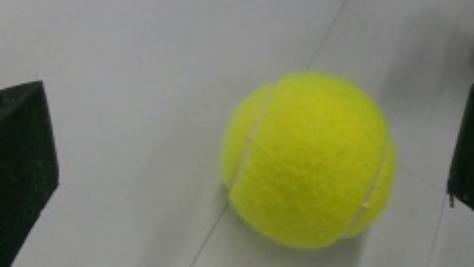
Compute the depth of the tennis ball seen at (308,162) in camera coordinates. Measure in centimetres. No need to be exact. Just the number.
14

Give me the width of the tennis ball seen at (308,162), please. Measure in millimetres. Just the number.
61

